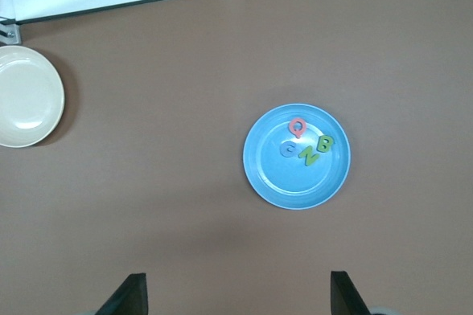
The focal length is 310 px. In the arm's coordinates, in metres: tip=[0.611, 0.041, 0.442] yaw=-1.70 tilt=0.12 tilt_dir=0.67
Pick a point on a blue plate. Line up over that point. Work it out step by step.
Blue plate: pixel (282, 184)
Spot straight below the gripper: (271, 187)
Offset right in the image ≈ 0.022 m
Offset up in the image ≈ 0.006 m
Image right, in the arm's axes = (cos(yaw), sin(yaw)) = (cos(-1.70), sin(-1.70)) = (-0.129, -0.992)
Image up, in the arm's axes = (-sin(yaw), cos(yaw)) = (0.992, -0.129)
Move = offset right × image right + offset up × image up = 0.022 × (-0.129, -0.992) + 0.006 × (0.992, -0.129) = (0.003, -0.023) m
New position = tip + move = (0.611, 0.041) + (0.003, -0.023) = (0.614, 0.018) m
Length of the move = √(0.003² + (-0.023)²) = 0.023 m
Lined up already (within 0.02 m)? 0.023 ≥ 0.02, so no
